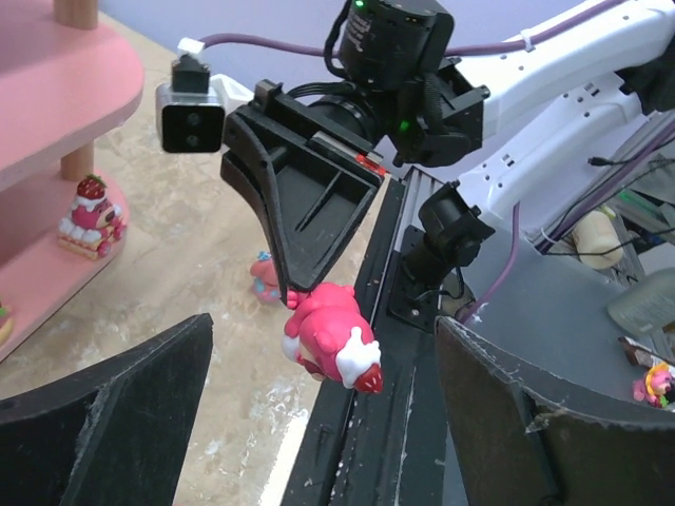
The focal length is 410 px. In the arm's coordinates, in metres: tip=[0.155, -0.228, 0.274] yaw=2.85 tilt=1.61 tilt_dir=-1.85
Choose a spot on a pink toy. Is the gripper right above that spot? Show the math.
Pink toy: at (329, 337)
Going straight down, the gripper lands at: (202, 504)
Gap right in the image ~ 0.011 m
Gap up in the image ~ 0.011 m
Image right, in the arm's axes = (cos(yaw), sin(yaw)) = (cos(2.85), sin(2.85)) = (-0.958, 0.287)
Image up, in the arm's axes = (-sin(yaw), cos(yaw)) = (-0.287, -0.958)
Move = gap right * image right + gap up * image up = 0.011 * (-0.958, 0.287) + 0.011 * (-0.287, -0.958) = (-0.014, -0.007) m
Target = tip + move = (0.155, -0.228) + (-0.014, -0.007) = (0.141, -0.235) m
Length of the move = sqrt((-0.014)**2 + (-0.007)**2) = 0.016 m
Lined up (within 0.02 m)? 0.016 < 0.02, so yes
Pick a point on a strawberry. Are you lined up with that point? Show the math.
Strawberry: at (92, 187)
Going straight down, the gripper lands at: (202, 504)
Gap right in the image ~ -0.157 m
Gap up in the image ~ 0.203 m
Image right, in the arm's axes = (cos(yaw), sin(yaw)) = (cos(2.85), sin(2.85)) = (-0.958, 0.287)
Image up, in the arm's axes = (-sin(yaw), cos(yaw)) = (-0.287, -0.958)
Move = gap right * image right + gap up * image up = -0.157 * (-0.958, 0.287) + 0.203 * (-0.287, -0.958) = (0.092, -0.240) m
Target = tip + move = (0.155, -0.228) + (0.092, -0.240) = (0.247, -0.468) m
Length of the move = sqrt(0.092**2 + (-0.240)**2) = 0.257 m
Lined up (within 0.02 m)? 0.257 >= 0.02, so no
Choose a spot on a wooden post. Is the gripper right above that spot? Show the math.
Wooden post: at (82, 160)
Going straight down, the gripper lands at: (202, 504)
Gap right in the image ~ -0.196 m
Gap up in the image ~ 0.276 m
Image right, in the arm's axes = (cos(yaw), sin(yaw)) = (cos(2.85), sin(2.85)) = (-0.958, 0.287)
Image up, in the arm's axes = (-sin(yaw), cos(yaw)) = (-0.287, -0.958)
Move = gap right * image right + gap up * image up = -0.196 * (-0.958, 0.287) + 0.276 * (-0.287, -0.958) = (0.109, -0.321) m
Target = tip + move = (0.155, -0.228) + (0.109, -0.321) = (0.264, -0.549) m
Length of the move = sqrt(0.109**2 + (-0.321)**2) = 0.339 m
Lined up (within 0.02 m)? 0.339 >= 0.02, so no
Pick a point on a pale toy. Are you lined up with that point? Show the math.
Pale toy: at (92, 226)
Going straight down, the gripper lands at: (202, 504)
Gap right in the image ~ -0.152 m
Gap up in the image ~ 0.189 m
Image right, in the arm's axes = (cos(yaw), sin(yaw)) = (cos(2.85), sin(2.85)) = (-0.958, 0.287)
Image up, in the arm's axes = (-sin(yaw), cos(yaw)) = (-0.287, -0.958)
Move = gap right * image right + gap up * image up = -0.152 * (-0.958, 0.287) + 0.189 * (-0.287, -0.958) = (0.091, -0.225) m
Target = tip + move = (0.155, -0.228) + (0.091, -0.225) = (0.246, -0.453) m
Length of the move = sqrt(0.091**2 + (-0.225)**2) = 0.243 m
Lined up (within 0.02 m)? 0.243 >= 0.02, so no
